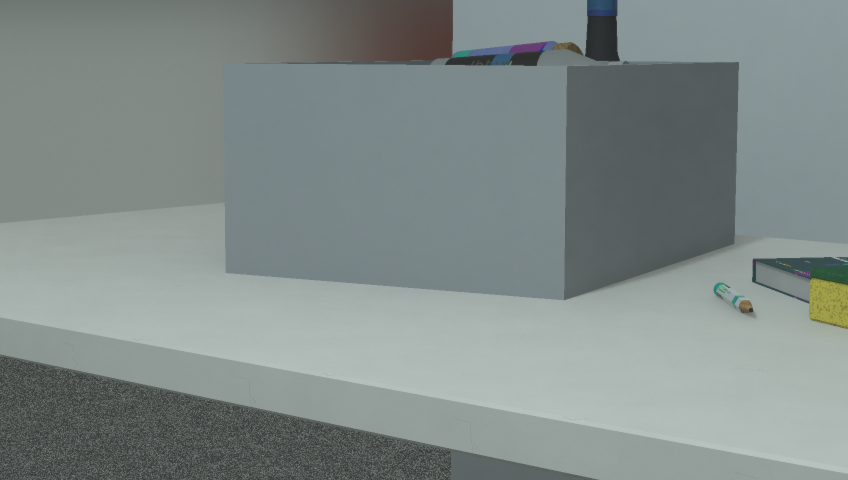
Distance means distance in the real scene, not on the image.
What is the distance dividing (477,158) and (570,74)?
95 millimetres

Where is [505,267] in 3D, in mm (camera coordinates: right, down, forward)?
(60, 20, 1235)

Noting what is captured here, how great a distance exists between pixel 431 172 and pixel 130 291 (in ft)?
0.800

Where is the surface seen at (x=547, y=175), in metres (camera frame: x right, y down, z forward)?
(0.090, -0.047, 1.212)

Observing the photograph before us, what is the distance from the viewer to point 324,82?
1294 mm

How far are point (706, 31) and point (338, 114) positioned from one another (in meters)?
0.841

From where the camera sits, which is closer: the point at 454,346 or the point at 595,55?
the point at 454,346

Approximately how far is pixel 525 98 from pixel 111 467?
302.8cm

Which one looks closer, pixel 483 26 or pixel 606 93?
pixel 606 93

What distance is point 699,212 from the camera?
4.827 ft

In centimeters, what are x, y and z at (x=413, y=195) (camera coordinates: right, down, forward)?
(-0.8, -3.4, 126.6)

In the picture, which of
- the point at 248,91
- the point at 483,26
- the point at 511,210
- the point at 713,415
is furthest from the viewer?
the point at 483,26

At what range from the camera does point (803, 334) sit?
1.073 meters

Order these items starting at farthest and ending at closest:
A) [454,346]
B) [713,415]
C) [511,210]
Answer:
[511,210]
[454,346]
[713,415]

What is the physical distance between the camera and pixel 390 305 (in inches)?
46.82

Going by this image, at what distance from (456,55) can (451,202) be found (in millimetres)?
358

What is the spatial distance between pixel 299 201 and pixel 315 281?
65 millimetres

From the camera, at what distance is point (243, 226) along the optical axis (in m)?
1.344

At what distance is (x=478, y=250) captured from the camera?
124.5 cm

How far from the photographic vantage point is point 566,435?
32.75 inches

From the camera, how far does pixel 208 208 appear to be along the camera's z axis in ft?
6.212

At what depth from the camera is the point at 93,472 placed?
157.55 inches
